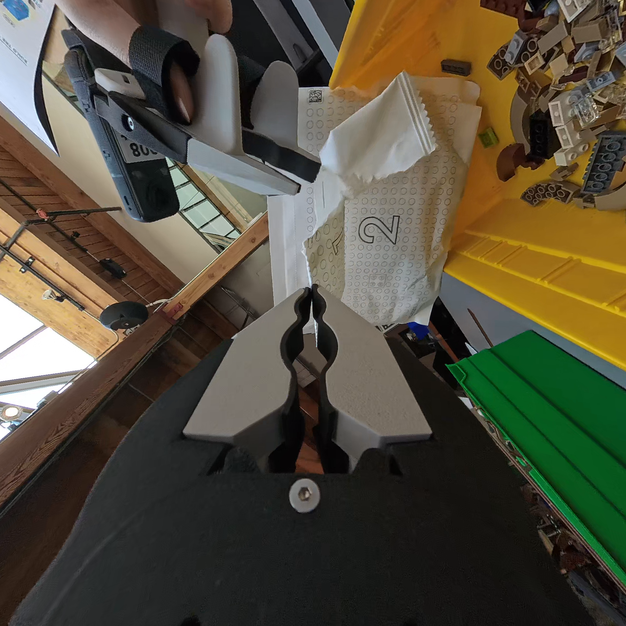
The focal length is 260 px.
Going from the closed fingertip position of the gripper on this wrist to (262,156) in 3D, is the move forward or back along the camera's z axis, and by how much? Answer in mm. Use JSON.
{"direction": "forward", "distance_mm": 51}

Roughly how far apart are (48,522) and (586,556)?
617.1cm

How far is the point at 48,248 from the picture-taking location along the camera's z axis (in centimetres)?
264.4

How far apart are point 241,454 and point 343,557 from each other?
0.029 m

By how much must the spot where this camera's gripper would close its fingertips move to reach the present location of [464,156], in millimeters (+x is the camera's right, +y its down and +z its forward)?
(142, -131, 92)

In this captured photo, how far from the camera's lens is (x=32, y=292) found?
9.260 feet

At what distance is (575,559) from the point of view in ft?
12.094

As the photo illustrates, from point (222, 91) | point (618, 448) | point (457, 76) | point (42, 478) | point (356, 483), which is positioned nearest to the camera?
point (356, 483)

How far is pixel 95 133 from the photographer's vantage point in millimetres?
198

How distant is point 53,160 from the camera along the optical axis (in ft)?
11.173

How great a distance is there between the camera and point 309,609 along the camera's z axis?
0.038 meters

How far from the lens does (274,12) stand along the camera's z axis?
0.947 m

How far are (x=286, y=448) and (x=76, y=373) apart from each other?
11.408ft

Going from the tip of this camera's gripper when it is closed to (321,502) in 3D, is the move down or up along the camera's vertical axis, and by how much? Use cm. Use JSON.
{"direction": "down", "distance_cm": 5.0}

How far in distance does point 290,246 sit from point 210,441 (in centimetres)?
24.1

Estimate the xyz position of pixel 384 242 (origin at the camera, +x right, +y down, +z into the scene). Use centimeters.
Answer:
(7.3, -7.3, 27.0)

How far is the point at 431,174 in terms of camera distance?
9.54 inches

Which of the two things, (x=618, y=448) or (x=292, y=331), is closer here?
(x=292, y=331)

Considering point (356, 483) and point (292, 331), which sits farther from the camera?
point (292, 331)

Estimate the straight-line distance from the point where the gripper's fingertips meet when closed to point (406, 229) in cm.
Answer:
16.0

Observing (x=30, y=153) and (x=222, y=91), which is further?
(x=30, y=153)

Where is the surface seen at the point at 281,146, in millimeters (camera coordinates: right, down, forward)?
(-23, -123, 195)

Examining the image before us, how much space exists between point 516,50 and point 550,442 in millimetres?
296

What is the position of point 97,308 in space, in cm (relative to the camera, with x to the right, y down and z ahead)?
(-240.2, -4.9, 292.6)

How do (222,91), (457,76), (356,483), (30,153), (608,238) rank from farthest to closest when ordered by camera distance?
(30,153)
(457,76)
(608,238)
(222,91)
(356,483)

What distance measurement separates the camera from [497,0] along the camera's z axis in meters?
0.168

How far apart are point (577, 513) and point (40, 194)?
16.603ft
